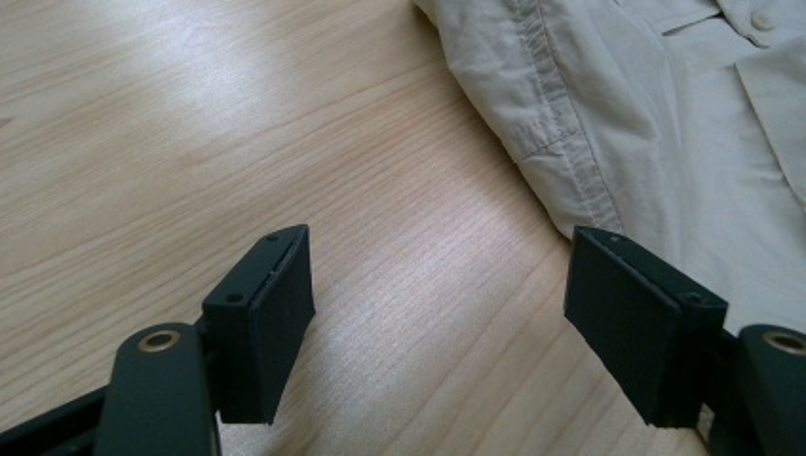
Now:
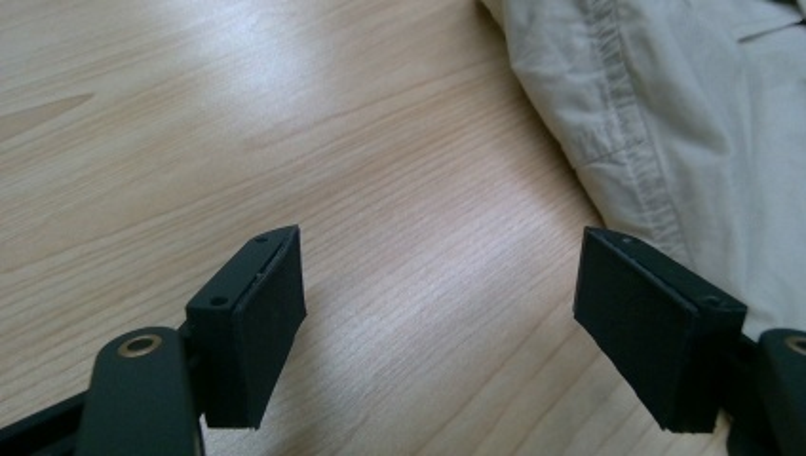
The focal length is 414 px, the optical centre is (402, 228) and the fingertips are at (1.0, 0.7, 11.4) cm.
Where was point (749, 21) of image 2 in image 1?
[672, 16]
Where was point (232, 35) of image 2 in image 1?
[165, 50]
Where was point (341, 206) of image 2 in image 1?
[284, 217]
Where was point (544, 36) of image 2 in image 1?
[476, 35]
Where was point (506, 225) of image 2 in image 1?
[453, 224]
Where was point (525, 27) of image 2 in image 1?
[458, 28]
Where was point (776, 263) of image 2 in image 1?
[710, 241]
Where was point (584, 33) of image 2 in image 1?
[513, 30]
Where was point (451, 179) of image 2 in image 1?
[396, 182]
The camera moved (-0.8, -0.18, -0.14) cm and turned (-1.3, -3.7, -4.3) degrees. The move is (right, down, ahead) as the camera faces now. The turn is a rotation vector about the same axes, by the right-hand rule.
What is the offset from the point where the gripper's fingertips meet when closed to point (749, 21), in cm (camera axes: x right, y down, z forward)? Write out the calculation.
Match in image 1: (672, 16)
Lens distortion: small
Corrected for the turn = (672, 16) rotated by (1.3, 3.7, 4.3) degrees = (732, 17)
Parallax in x = 732 - 749 = -17 px
Pixels from centre = 732 - 402 = 330 px
Depth = (focal length · move right - pixels from centre · move ahead) / parallax = (414 · (-0.8) - 330 · (-0.14)) / (-17) = (-331.2 - (-46.2)) / (-17) = -285 / (-17) = 16.8 cm
Right of the camera ≈ 14.2 cm
Down from the camera ≈ -8.5 cm
From the fingertips = (right, down, depth) - fingertips = (14.2, -8.5, 16.8) - (1.0, 0.7, 11.4) = (13.2, -9.2, 5.4) cm
Between the fingers? no
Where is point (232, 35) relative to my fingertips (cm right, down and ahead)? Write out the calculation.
Match in image 1: (165, 50)
Lens distortion: small, but the parallax is too slight for a reliable depth
Depth ≈ 16.6 cm
Right of the camera = (x - centre x) · depth / focal length = (232 - 402) · 16.6 / 414 = -6.8 cm
Down from the camera = (y - centre y) · depth / focal length = (35 - 228) · 16.6 / 414 = -7.7 cm
From the fingertips = (right, down, depth) - fingertips = (-6.8, -7.7, 16.6) - (1.0, 0.7, 11.4) = (-7.8, -8.4, 5.2) cm
Between the fingers? no
